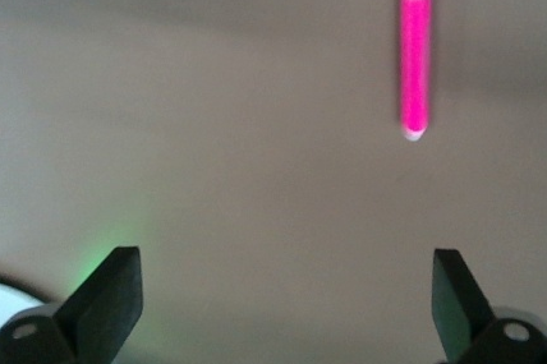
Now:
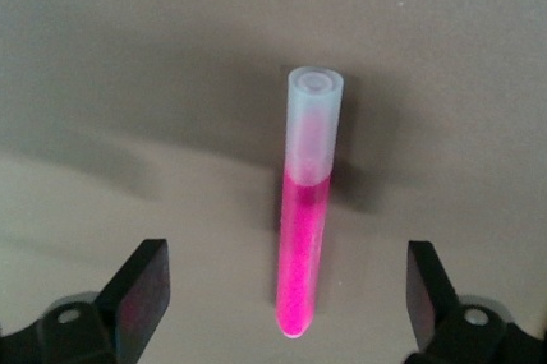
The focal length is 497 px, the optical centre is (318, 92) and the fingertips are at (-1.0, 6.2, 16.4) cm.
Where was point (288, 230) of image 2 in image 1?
[407, 40]
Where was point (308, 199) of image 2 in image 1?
[419, 11]
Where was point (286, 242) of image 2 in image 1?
[407, 50]
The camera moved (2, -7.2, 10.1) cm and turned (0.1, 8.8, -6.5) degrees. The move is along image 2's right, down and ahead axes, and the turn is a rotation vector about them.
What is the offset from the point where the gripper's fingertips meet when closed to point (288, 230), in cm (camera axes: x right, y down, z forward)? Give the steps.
In image 1: (407, 40)
Lens distortion: small
With the camera's turn undone = (407, 40) rotated by (-0.1, -8.8, 6.5) degrees = (335, 48)
Disparity in y = 48 - 230 = -182 px
Pixels from centre = 48 - 92 = -44 px
Depth = (focal length · move down - pixels from centre · move ahead) / disparity = (497 · (-7.2) - (-44) · 10.1) / (-182) = (-3578.4 - (-444.4)) / (-182) = -3134 / (-182) = 17.2 cm
Right of the camera = (x - centre x) · depth / focal length = (288 - 318) · 17.2 / 497 = -1.0 cm
Down from the camera = (y - centre y) · depth / focal length = (230 - 92) · 17.2 / 497 = 4.8 cm
From the fingertips = (right, down, depth) - fingertips = (-1.0, 4.8, 17.2) - (-1.0, 6.2, 16.4) = (0.0, -1.4, 0.8) cm
Between the fingers? maybe
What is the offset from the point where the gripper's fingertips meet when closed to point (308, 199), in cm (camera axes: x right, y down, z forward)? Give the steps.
In image 1: (419, 11)
Lens distortion: small
With the camera's turn undone = (419, 11) rotated by (-0.1, -8.8, 6.5) degrees = (350, 21)
Disparity in y = 21 - 199 = -178 px
Pixels from centre = 21 - 92 = -71 px
Depth = (focal length · move down - pixels from centre · move ahead) / disparity = (497 · (-7.2) - (-71) · 10.1) / (-178) = (-3578.4 - (-717.1)) / (-178) = -2861.3 / (-178) = 16.1 cm
Right of the camera = (x - centre x) · depth / focal length = (308 - 318) · 16.1 / 497 = -0.3 cm
Down from the camera = (y - centre y) · depth / focal length = (199 - 92) · 16.1 / 497 = 3.5 cm
From the fingertips = (right, down, depth) - fingertips = (-0.3, 3.5, 16.1) - (-1.0, 6.2, 16.4) = (0.7, -2.7, -0.3) cm
Between the fingers? no
